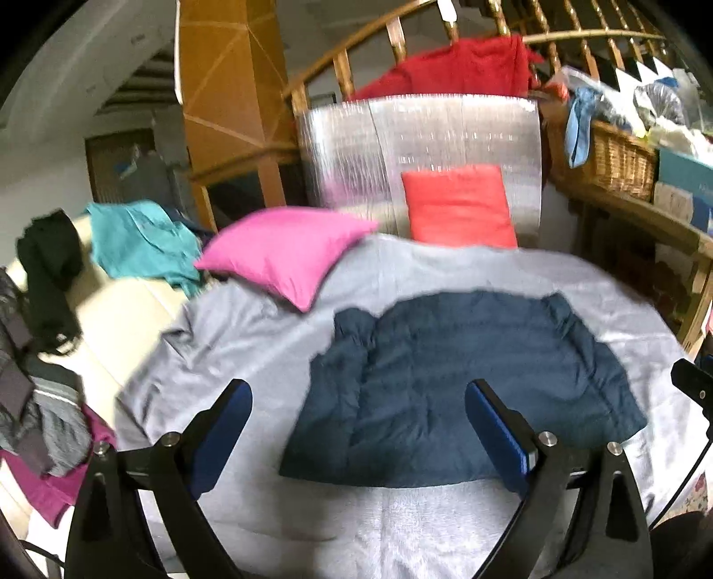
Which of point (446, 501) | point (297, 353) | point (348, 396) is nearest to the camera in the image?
point (446, 501)

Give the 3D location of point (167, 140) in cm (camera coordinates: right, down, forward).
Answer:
(-329.0, -288.8, 327.1)

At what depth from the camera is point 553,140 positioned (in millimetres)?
634

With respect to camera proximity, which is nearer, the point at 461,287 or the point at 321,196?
the point at 461,287

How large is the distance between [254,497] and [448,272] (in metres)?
0.666

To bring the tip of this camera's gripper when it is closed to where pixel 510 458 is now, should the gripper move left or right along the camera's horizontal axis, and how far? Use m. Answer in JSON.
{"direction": "right", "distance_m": 0.048}

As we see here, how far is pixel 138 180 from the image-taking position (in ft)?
9.087

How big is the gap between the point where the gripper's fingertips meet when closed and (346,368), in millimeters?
231

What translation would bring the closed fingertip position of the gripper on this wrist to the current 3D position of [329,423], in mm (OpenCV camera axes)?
(-29, 96, 154)

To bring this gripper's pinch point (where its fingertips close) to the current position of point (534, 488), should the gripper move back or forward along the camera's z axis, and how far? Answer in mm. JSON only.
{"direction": "back", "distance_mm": 84}

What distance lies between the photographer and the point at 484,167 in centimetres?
89.2

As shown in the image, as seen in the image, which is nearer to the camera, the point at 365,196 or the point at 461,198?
the point at 461,198

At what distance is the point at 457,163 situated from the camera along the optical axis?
36.55 inches

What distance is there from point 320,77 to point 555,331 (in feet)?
4.204

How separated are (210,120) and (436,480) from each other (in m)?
1.255

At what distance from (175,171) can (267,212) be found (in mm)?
4453

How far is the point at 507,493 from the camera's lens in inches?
8.32

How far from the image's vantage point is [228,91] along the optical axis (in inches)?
28.16

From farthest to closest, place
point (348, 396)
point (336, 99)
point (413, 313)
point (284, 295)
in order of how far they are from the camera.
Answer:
point (336, 99) > point (284, 295) > point (413, 313) > point (348, 396)

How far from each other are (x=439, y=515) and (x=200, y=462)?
0.896ft

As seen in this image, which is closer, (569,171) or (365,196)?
(569,171)

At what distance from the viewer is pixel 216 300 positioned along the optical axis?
0.646 m

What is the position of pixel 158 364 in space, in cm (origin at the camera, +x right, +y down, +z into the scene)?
(-44.2, 13.2, 48.8)

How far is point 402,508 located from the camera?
0.236m

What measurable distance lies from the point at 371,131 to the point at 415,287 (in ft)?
2.283

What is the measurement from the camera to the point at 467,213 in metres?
0.875

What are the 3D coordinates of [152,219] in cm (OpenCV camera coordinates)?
(-68.3, -29.0, 69.6)
